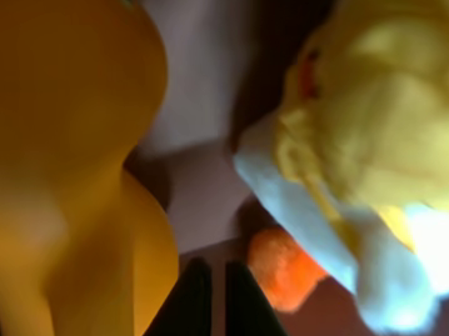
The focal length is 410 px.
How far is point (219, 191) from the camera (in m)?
0.171
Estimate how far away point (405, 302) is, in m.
0.093
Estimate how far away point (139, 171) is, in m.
0.158
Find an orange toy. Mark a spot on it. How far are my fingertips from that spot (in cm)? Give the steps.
Where the fingertips would meet: pixel (215, 274), depth ≈ 9.5 cm
Orange toy: pixel (288, 274), depth ≈ 14.9 cm
Forward = object depth - fingertip depth = 14.9 - 9.5 = 5.4 cm
Right of the fingertips ≈ 2.6 cm
Down from the fingertips ≈ 1.9 cm
Distance = √(forward² + right² + down²) = √(5.4² + 2.6² + 1.9²) = 6.3 cm
